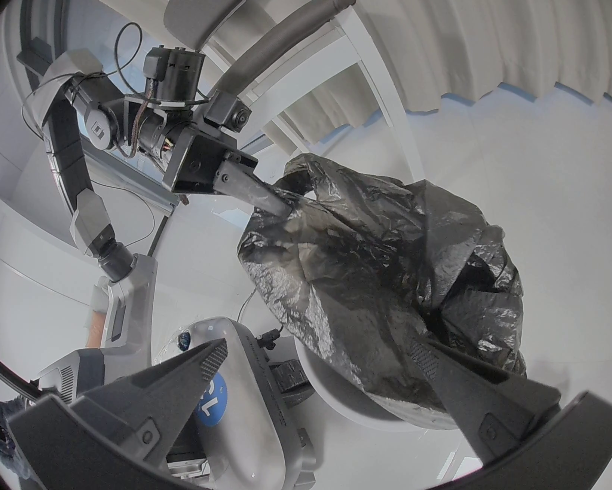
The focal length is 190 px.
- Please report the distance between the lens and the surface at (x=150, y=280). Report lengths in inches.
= 15.0
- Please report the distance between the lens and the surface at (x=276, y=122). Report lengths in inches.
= 24.2
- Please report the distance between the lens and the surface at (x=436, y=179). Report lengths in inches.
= 16.6
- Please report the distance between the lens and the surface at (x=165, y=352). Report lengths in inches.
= 17.9
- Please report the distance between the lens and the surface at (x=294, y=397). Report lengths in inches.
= 12.7
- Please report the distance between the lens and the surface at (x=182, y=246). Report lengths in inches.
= 63.8
